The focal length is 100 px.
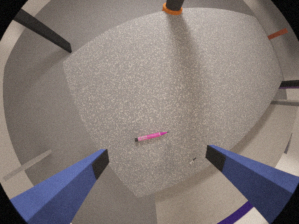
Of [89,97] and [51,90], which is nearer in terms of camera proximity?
[89,97]

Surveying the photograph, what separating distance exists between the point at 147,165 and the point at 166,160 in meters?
0.073

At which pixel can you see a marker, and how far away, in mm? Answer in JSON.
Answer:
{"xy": [149, 136], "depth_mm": 328}

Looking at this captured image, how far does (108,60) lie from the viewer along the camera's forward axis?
31.1 cm

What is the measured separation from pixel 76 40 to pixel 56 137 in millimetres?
1323

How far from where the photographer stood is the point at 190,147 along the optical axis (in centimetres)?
35.2

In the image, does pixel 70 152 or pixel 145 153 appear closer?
pixel 145 153

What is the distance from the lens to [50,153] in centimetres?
98.5

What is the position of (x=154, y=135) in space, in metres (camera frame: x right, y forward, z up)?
(0.017, 0.328, -0.078)

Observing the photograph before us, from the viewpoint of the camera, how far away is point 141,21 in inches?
11.74

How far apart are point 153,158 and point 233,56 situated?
23.08 inches

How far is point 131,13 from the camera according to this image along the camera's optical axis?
85.0 centimetres

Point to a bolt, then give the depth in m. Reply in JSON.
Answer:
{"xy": [192, 160], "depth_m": 0.350}

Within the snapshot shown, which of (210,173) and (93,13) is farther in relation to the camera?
(93,13)

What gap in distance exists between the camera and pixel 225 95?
13.30 inches

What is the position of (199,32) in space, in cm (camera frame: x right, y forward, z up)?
(21.2, 30.9, 33.7)

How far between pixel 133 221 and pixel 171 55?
2564 mm

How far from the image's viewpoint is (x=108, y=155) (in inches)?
13.54

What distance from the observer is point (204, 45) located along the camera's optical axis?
31.5cm
